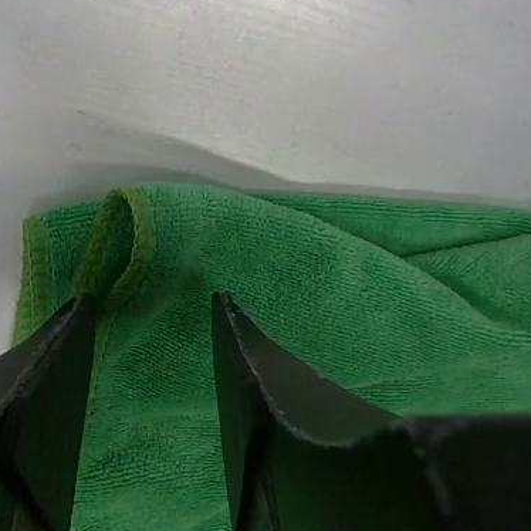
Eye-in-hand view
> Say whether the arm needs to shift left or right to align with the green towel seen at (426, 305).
right
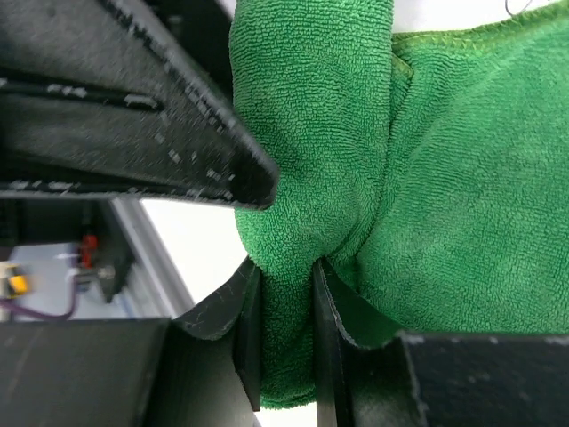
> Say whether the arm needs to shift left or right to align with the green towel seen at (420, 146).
right
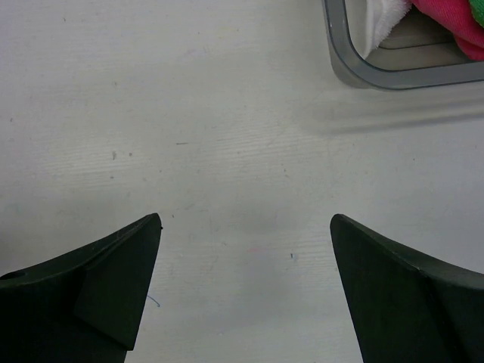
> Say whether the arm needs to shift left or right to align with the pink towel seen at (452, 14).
right
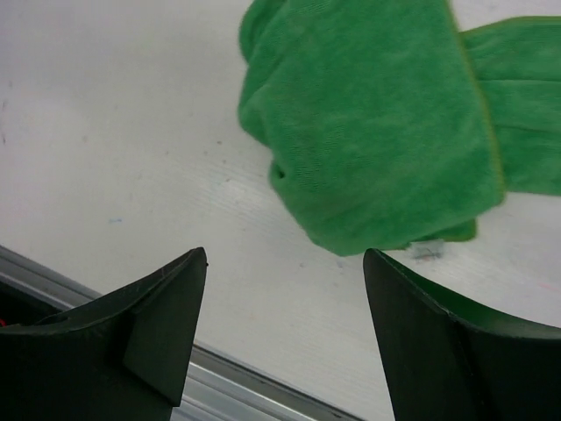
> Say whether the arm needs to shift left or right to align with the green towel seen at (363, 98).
right
